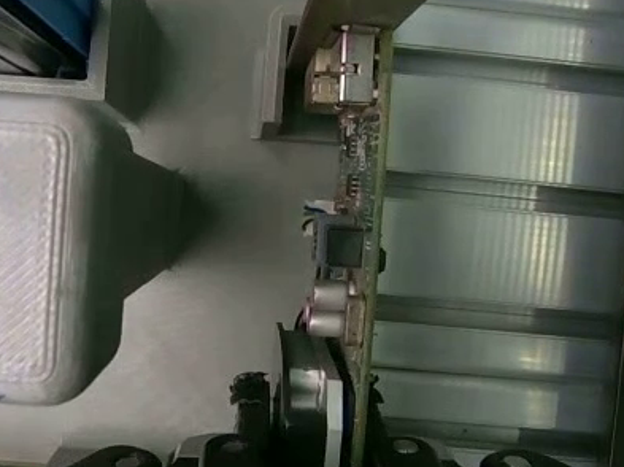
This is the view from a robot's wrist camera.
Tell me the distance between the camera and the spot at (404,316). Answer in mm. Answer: 204
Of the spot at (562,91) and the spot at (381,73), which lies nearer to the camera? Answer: spot at (381,73)
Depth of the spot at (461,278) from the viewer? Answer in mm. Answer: 205
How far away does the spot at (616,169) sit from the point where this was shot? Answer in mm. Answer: 206
